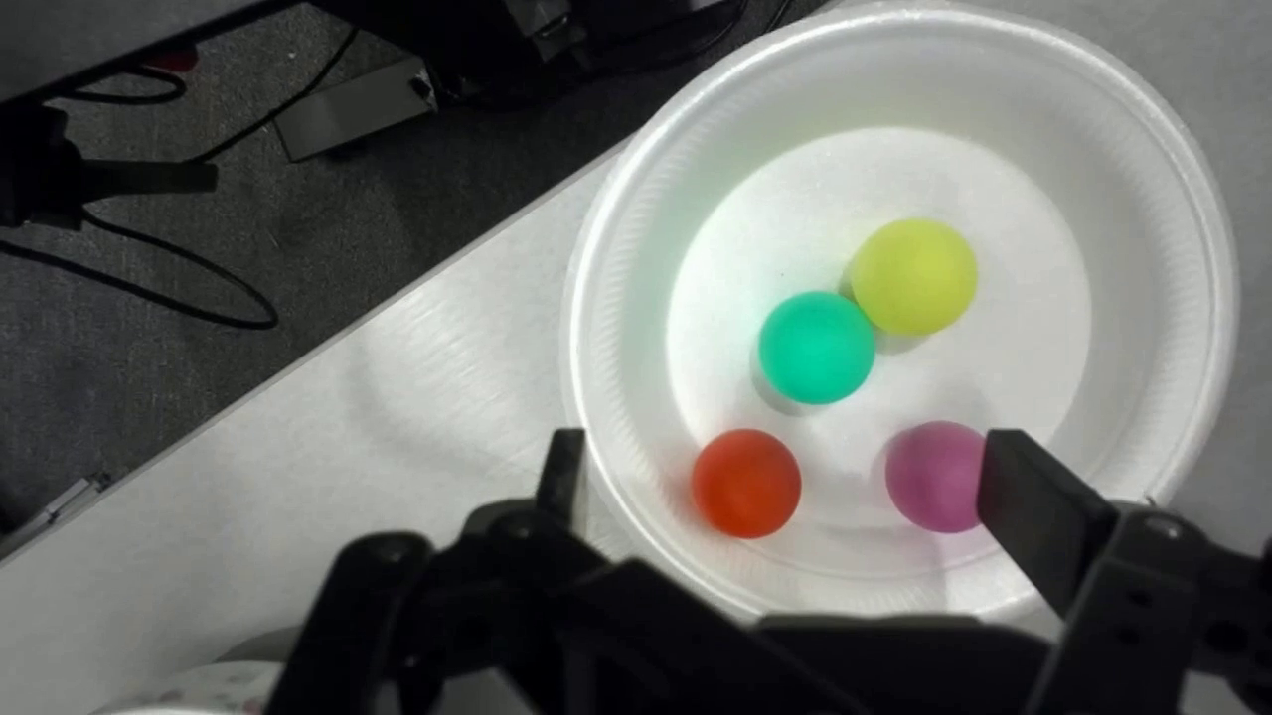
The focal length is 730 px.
Input: Which side of the pink ball @ x=934, y=450 is the red ball @ x=743, y=468 on in the image, left or right?
Output: left
Input: Hey, the place where the green ball @ x=815, y=334 is: how would the yellow ball @ x=911, y=269 have to move to get there, in the camera's left/right, up/down and forward/back? Give it in inches. Count right and down and forward as positive.
Output: [-1.2, 0.8, 0.3]
Input: Is the width of the red ball @ x=743, y=468 greater than 1 inch? Return a boolean.
Output: true
Input: Looking at this image, is the green ball @ x=815, y=334 narrow enough for a gripper whose fingers open to 0.64 inches? Return a boolean.
Output: false
Input: In the displayed image, does the yellow ball @ x=911, y=269 lie down or up relative to the pink ball @ x=934, y=450?
Output: up
